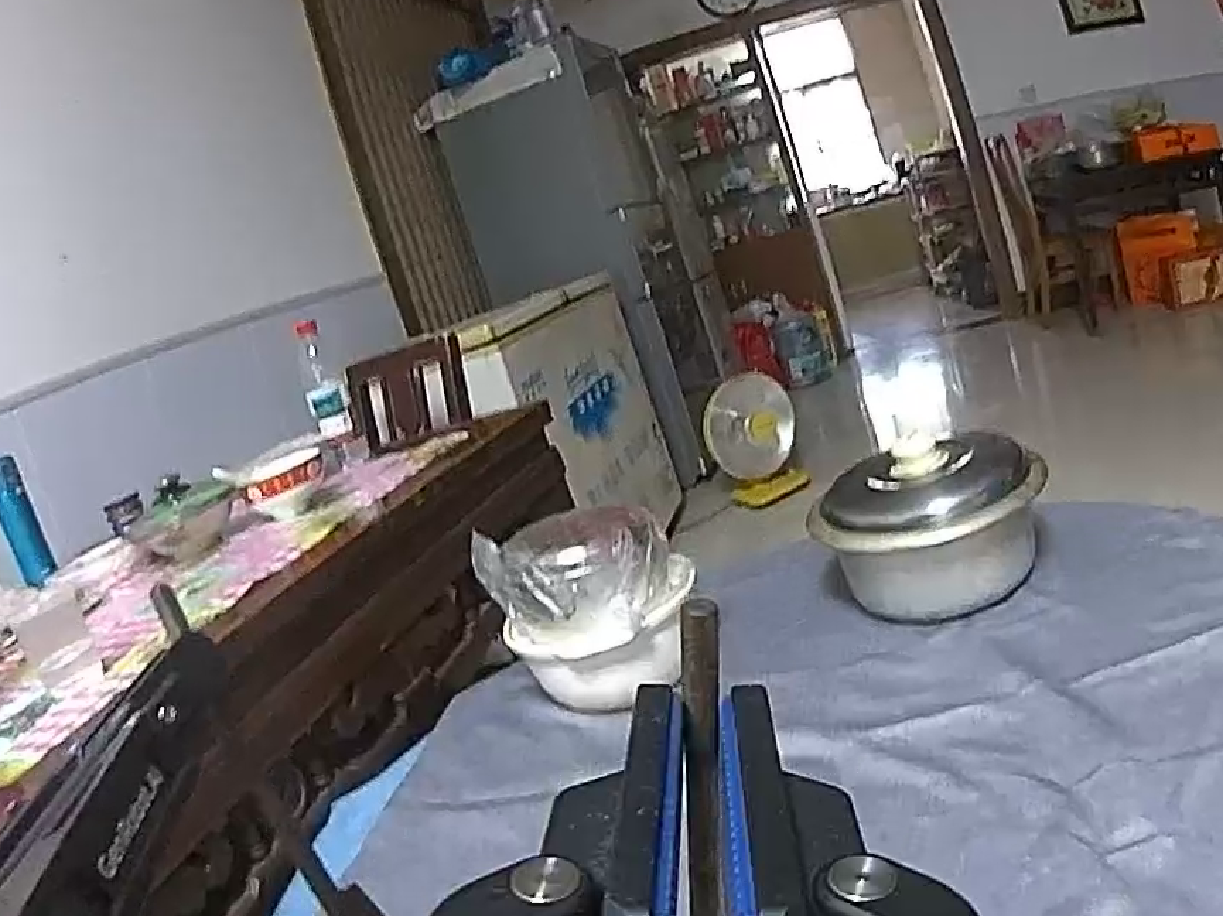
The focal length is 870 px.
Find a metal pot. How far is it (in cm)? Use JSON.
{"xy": [929, 527], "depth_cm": 69.0}
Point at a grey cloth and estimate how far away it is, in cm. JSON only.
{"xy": [1157, 737], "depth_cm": 49.1}
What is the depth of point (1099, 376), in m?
3.188
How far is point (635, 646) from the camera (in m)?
0.723
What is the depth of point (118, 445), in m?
1.569
